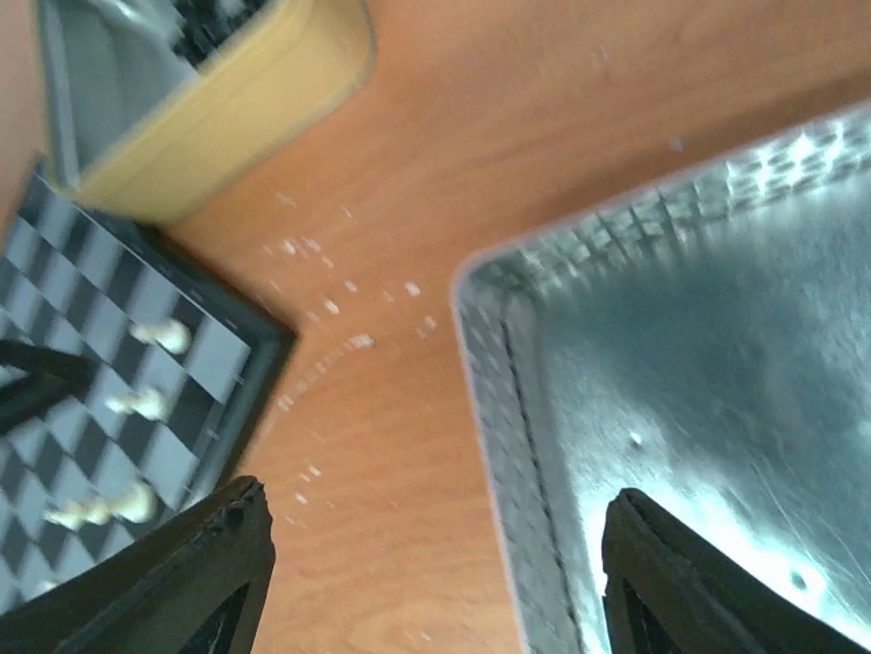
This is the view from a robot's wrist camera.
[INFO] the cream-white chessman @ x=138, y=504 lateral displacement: left: 0.154m
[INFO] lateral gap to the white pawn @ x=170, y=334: left: 0.139m
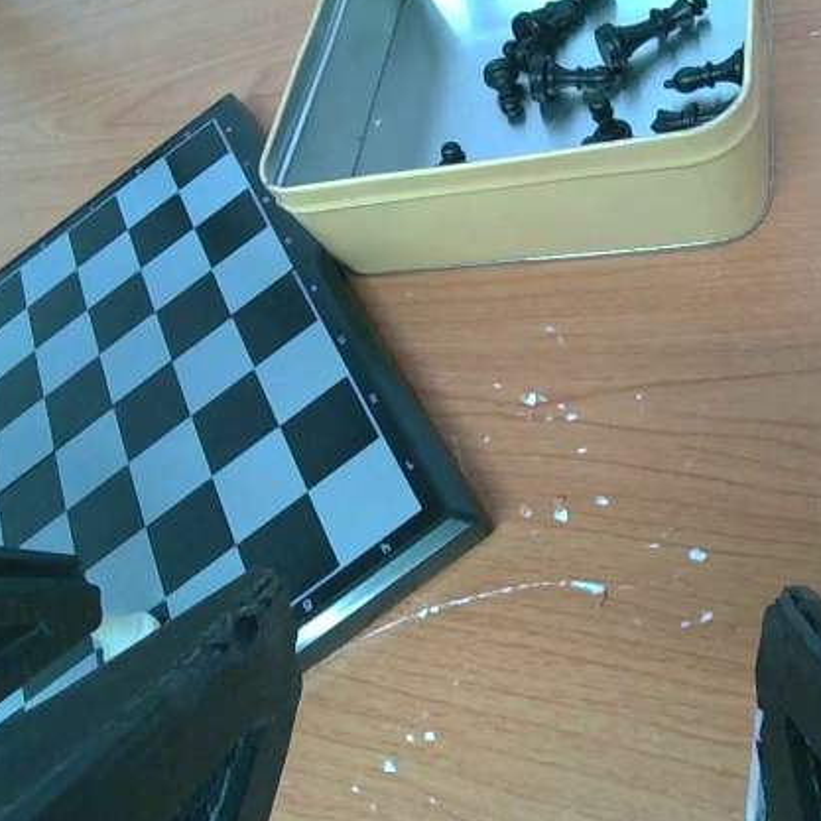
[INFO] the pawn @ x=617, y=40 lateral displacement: right: 0.033m
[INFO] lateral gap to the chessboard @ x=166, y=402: left: 0.149m
